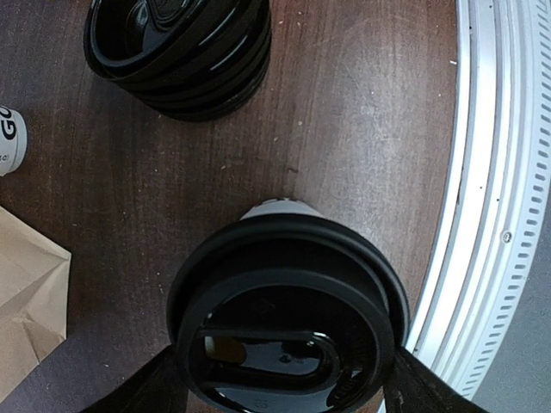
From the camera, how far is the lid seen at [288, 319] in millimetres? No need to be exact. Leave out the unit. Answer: 81
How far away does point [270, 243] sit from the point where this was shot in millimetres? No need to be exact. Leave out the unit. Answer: 85
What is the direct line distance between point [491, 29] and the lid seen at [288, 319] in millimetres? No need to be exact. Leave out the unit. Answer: 277
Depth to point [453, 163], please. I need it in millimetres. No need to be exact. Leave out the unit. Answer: 197
